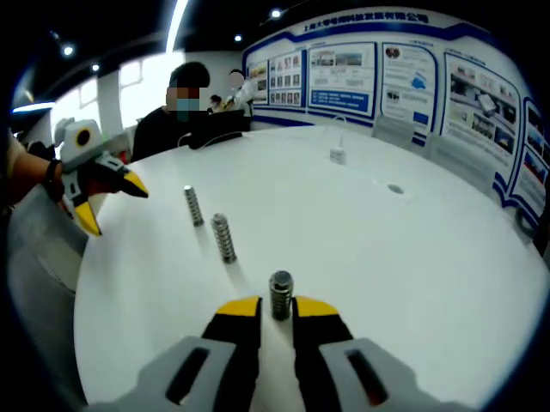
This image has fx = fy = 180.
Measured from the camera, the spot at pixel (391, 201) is 0.29 metres away.
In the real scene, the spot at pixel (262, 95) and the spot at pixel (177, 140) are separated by 3.55 metres, point to point.
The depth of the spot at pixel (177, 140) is 0.66 metres.
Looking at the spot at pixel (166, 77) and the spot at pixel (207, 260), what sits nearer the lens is the spot at pixel (207, 260).
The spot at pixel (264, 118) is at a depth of 3.70 metres.
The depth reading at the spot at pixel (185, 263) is 0.18 metres.
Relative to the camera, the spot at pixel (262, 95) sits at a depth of 3.39 metres.
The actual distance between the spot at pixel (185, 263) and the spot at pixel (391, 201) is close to 0.34 metres.
